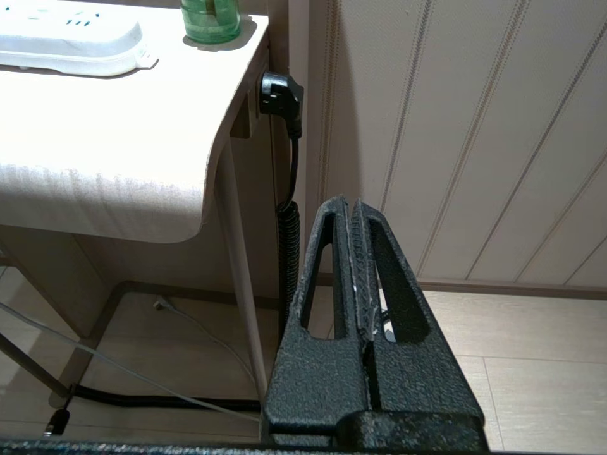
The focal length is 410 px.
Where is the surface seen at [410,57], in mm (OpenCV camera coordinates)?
(137, -219, 518)

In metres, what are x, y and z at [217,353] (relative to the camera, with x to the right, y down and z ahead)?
(-0.191, 0.279, 0.902)

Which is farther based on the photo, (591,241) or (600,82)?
(591,241)

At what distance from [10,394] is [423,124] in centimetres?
92.5

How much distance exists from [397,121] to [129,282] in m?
0.71

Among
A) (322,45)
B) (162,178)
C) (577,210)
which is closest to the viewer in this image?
(162,178)

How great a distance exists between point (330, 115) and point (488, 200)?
1.094 ft

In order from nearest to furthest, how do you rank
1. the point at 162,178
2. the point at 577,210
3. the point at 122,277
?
the point at 162,178 → the point at 577,210 → the point at 122,277

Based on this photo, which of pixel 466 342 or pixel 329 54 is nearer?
pixel 329 54

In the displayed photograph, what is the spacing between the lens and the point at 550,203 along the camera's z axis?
2.320ft

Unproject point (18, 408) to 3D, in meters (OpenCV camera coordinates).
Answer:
(-0.556, 0.353, 0.792)

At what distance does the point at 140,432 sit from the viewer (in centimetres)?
80.9

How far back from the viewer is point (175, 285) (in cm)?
96.8

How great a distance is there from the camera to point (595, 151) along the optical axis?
620mm

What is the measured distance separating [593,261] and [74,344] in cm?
109.8

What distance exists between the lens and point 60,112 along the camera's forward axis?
0.828ft

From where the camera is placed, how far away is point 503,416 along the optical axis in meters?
0.81

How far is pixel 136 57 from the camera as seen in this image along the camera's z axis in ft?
0.91

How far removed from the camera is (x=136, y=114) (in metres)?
0.25

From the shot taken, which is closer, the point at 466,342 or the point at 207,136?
the point at 207,136

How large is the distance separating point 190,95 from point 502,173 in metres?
0.57

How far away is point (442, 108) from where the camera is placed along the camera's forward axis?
576 mm

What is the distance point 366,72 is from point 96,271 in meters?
0.69
